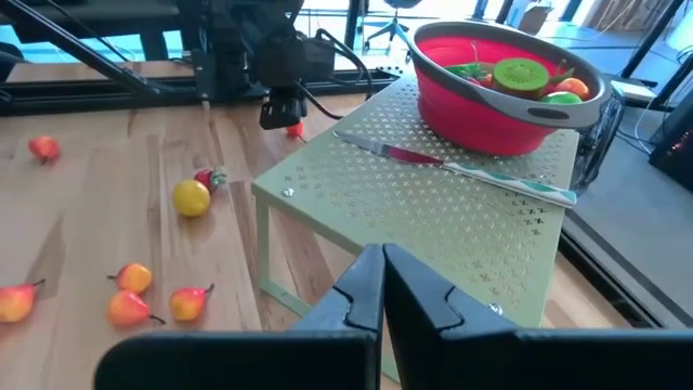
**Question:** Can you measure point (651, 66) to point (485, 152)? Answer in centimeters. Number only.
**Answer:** 420.0

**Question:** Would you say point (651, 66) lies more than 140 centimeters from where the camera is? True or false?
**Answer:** True

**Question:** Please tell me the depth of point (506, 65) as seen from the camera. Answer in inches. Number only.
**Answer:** 13.0

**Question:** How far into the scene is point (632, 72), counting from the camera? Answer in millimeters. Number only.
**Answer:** 3110

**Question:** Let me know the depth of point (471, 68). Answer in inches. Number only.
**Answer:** 13.8

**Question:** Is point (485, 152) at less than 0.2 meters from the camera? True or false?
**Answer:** False

